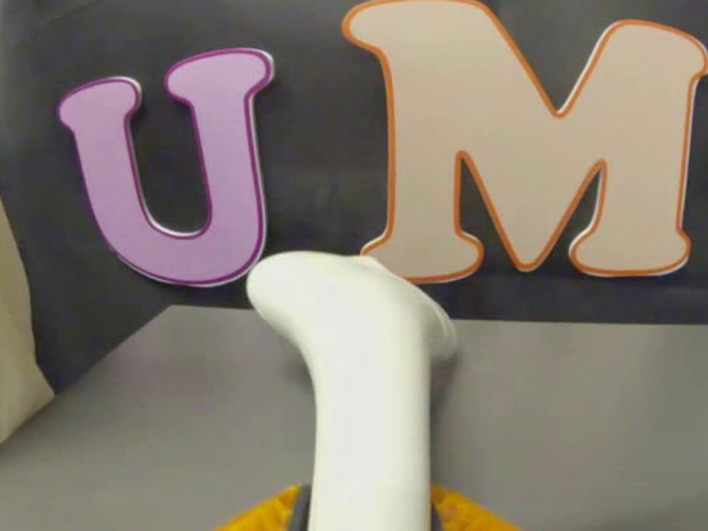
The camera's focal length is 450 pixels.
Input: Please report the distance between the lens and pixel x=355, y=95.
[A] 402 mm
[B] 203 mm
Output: A
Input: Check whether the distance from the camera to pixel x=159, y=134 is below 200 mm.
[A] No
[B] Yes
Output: A
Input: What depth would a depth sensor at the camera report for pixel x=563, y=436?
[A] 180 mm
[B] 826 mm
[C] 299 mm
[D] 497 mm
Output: A
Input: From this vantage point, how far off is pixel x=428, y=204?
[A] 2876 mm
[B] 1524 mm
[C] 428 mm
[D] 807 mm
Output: C
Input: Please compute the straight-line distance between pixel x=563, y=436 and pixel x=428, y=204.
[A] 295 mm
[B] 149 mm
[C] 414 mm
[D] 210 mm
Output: A
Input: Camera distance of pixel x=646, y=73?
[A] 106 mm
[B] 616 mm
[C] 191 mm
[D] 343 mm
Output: D
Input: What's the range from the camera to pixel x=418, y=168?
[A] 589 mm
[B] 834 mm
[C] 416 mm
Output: C
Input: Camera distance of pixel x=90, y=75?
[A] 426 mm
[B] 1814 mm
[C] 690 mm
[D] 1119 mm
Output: A
